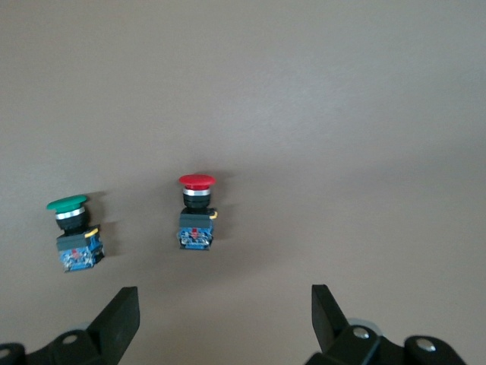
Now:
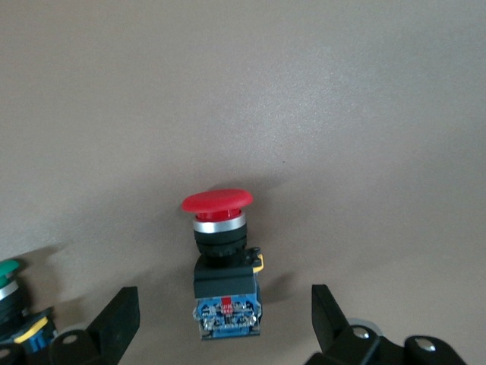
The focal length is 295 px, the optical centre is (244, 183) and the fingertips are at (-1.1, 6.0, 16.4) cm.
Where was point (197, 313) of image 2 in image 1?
[179, 235]
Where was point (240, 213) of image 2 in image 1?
[208, 188]
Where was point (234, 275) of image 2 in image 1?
[200, 218]
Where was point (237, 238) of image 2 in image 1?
[204, 200]
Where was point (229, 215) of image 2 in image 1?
[202, 188]
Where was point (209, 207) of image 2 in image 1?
[192, 183]
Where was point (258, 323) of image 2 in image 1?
[209, 244]
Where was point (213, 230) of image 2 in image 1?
[192, 194]
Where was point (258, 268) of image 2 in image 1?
[213, 216]
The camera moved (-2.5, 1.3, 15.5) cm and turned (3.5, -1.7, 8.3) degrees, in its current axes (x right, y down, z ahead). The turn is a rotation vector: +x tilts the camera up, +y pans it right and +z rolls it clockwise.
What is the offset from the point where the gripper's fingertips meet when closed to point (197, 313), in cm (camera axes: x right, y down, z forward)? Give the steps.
Same point in image 1: (179, 235)
Lens distortion: small
Corrected for the turn = (179, 235) rotated by (-3.5, 1.7, -8.3) degrees = (197, 262)
Parallax in y = 262 - 313 = -51 px
Pixels from centre = 262 - 183 = 79 px
Depth = (focal length * move down - pixels from centre * move ahead) / parallax = (295 * 1.3 - 79 * 15.5) / (-51) = (383.5 - 1224.5) / (-51) = -841 / (-51) = 16.5 cm
Right of the camera = (x - centre x) * depth / focal length = (197 - 244) * 16.5 / 295 = -2.6 cm
Down from the camera = (y - centre y) * depth / focal length = (313 - 183) * 16.5 / 295 = 7.3 cm
Offset = (right, down, depth) - fingertips = (-2.6, 7.3, 16.5) - (-1.1, 6.0, 16.4) = (-1.5, 1.3, 0.1) cm
Between the fingers? maybe
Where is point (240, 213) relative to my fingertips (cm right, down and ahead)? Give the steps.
Same point in image 1: (208, 188)
Lens distortion: small
Corrected for the turn = (208, 188) rotated by (-3.5, 1.7, -8.3) degrees = (219, 210)
Parallax in x = 219 - 240 = -21 px
Pixels from centre = 219 - 244 = -25 px
Depth = (focal length * move right - pixels from centre * move ahead) / parallax = (295 * (-2.5) - (-25) * 15.5) / (-21) = (-737.5 - (-387.5)) / (-21) = -350 / (-21) = 16.7 cm
Right of the camera = (x - centre x) * depth / focal length = (240 - 244) * 16.7 / 295 = -0.2 cm
Down from the camera = (y - centre y) * depth / focal length = (213 - 183) * 16.7 / 295 = 1.7 cm
Offset = (right, down, depth) - fingertips = (-0.2, 1.7, 16.7) - (-1.1, 6.0, 16.4) = (0.9, -4.3, 0.3) cm
Between the fingers? no
